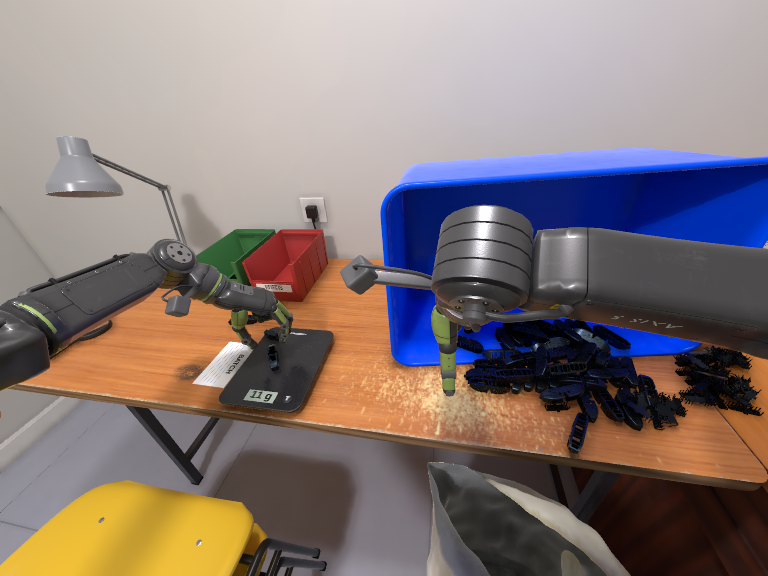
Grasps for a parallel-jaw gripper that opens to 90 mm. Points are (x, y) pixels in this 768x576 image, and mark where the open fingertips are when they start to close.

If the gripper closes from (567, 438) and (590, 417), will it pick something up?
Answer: No

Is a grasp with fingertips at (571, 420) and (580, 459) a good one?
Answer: No

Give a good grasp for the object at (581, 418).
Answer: [[562, 429], [590, 443]]

